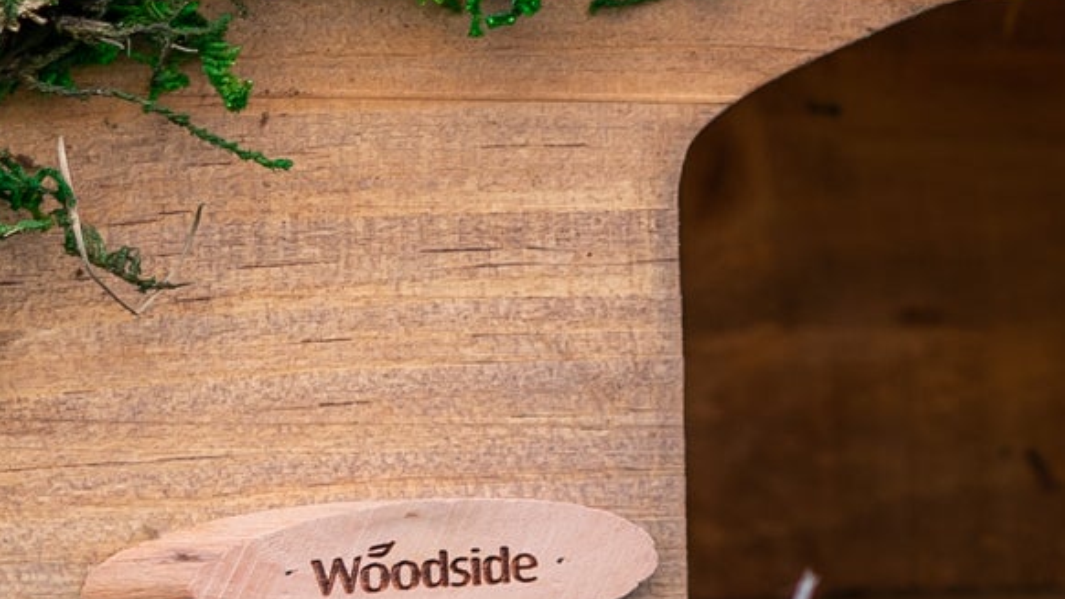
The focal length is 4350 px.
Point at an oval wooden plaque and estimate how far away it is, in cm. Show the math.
Pixel: (372, 577)
Edge pixels: (86, 594), (657, 555)
Apparent span = √((657 − 86)² + (594 − 555)²) = 572 px
True span ≈ 10.7 cm
Distance = focal length × true span ÷ apparent span = 4350 × 10.7 ÷ 572 = 81.4 cm
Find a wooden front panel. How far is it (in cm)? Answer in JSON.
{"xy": [571, 310], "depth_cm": 82.5}
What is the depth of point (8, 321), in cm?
79.0
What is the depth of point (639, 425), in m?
0.83
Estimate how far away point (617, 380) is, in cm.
82.9
